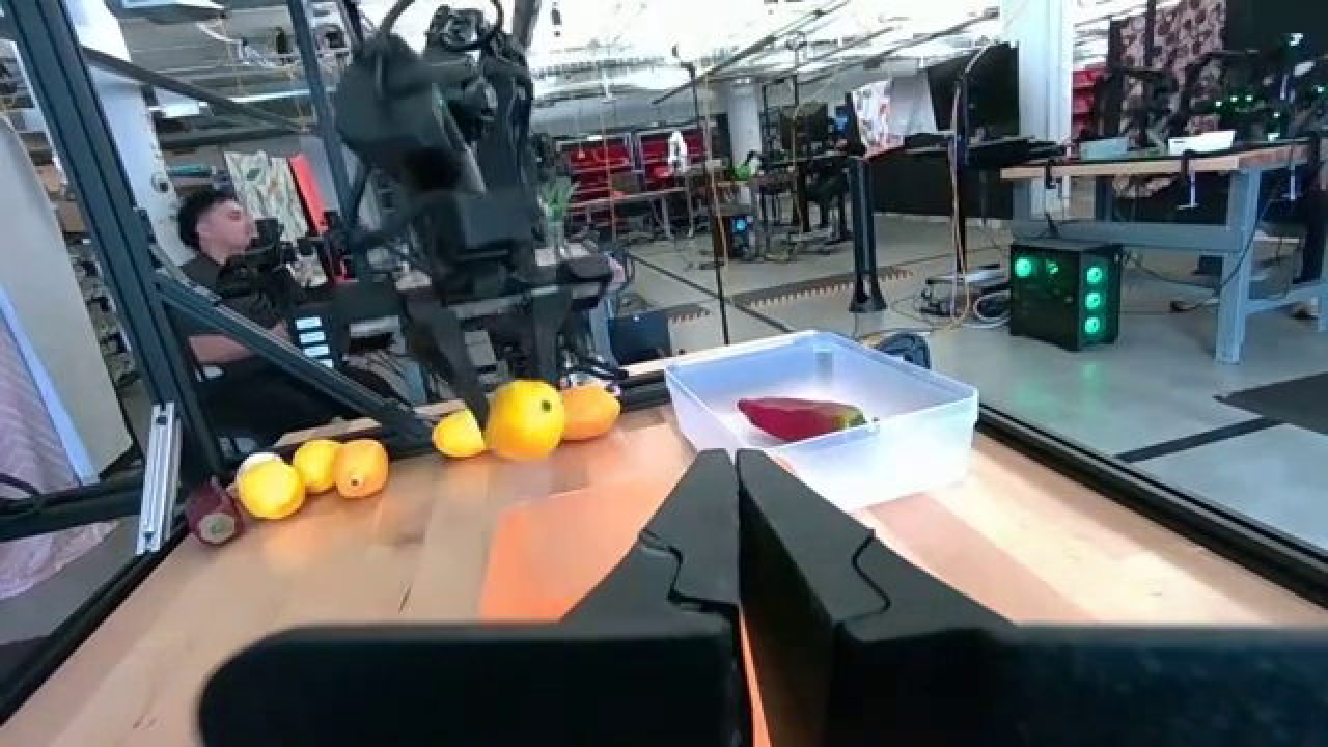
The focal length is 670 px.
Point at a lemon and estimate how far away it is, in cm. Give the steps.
Location: (528, 416)
Edge pixels: (524, 380), (524, 459)
Apparent size = 459 − 380 = 79 px
Physical size ≈ 5.2 cm
Depth = focal length × physical size ÷ apparent size = 670 × 5.2 ÷ 79 = 44.1 cm
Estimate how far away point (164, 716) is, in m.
0.388
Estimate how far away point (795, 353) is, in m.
0.736
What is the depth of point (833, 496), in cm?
49.1
